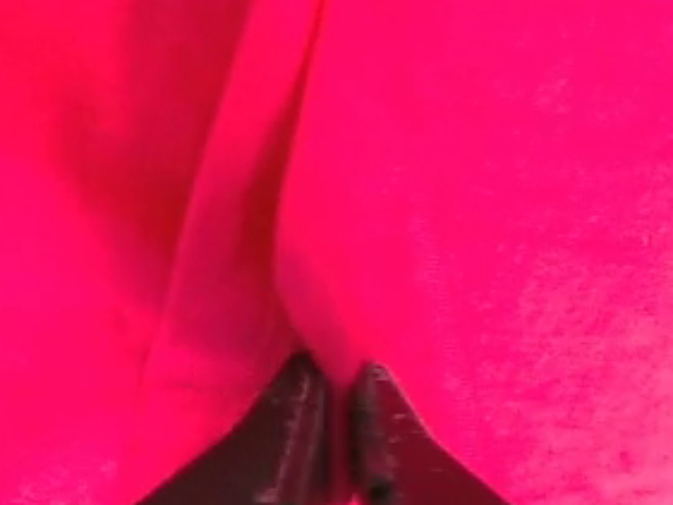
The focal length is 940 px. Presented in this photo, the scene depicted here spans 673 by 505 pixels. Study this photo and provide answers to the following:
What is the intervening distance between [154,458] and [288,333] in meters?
0.03

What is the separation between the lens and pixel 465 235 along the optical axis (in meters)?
0.15

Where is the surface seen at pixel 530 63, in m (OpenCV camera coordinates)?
(0.029, -0.029, 0.141)

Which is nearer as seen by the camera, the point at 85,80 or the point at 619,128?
the point at 85,80

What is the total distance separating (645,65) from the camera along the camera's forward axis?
14.6 cm

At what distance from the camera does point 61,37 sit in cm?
12.2

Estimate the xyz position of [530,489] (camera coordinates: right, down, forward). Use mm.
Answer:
(37, 45, 178)

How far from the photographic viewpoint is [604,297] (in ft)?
0.54

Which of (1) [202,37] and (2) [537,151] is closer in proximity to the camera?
(1) [202,37]

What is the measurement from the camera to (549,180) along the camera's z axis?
0.15 meters

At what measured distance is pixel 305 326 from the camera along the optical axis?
0.15 metres

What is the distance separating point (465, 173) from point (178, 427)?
62mm

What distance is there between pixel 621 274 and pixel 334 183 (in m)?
0.06

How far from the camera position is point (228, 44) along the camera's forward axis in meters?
0.13

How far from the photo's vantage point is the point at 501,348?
6.38 inches

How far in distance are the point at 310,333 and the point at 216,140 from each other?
0.04 m

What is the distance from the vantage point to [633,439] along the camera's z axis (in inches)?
7.03

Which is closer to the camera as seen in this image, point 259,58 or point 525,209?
point 259,58

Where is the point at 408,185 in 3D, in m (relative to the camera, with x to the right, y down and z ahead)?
(0.011, -0.010, 0.144)

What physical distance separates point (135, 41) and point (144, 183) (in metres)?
0.02
